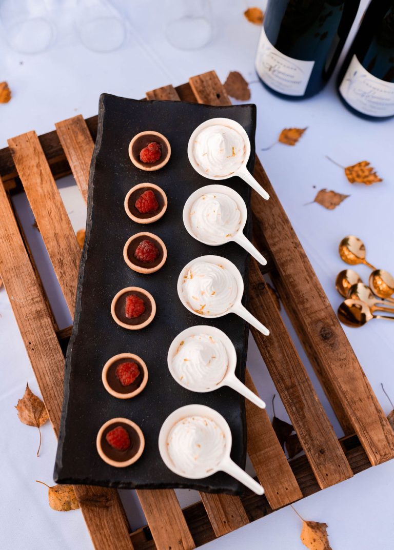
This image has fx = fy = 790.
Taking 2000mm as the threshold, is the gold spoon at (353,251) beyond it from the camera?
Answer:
no
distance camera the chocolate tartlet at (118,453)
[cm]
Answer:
75.5
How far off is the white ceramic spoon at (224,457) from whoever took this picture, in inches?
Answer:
28.9
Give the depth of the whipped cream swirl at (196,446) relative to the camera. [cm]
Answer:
73.0
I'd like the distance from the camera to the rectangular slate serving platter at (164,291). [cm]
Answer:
80.9
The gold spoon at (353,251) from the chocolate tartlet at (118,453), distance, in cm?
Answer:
36.8
